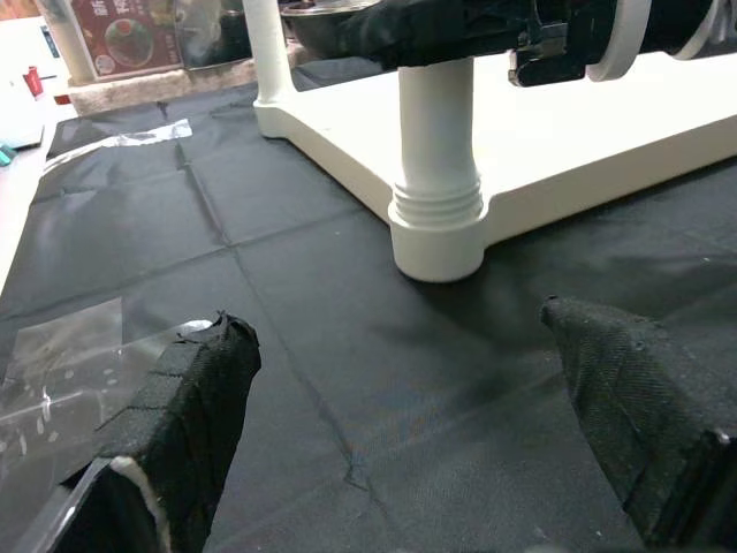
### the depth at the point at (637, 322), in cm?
7.9 cm.

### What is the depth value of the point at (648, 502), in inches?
2.7 in.

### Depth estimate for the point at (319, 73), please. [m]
0.758 m.

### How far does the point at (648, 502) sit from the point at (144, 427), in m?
0.074 m.

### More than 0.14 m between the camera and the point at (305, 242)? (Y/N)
Y.

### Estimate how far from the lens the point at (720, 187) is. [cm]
32.6 cm.

